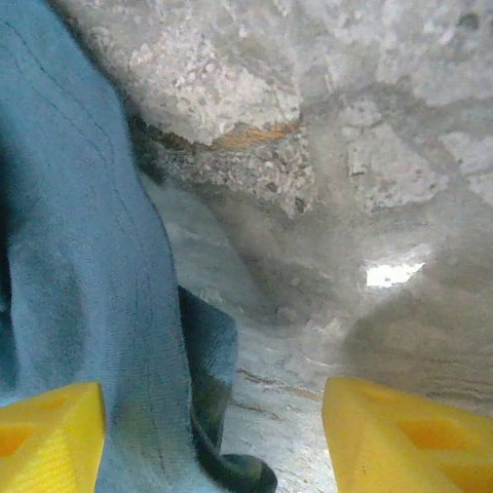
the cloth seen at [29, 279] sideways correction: 5 centimetres to the left.
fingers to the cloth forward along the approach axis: 3 centimetres.
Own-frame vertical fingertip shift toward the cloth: Up.
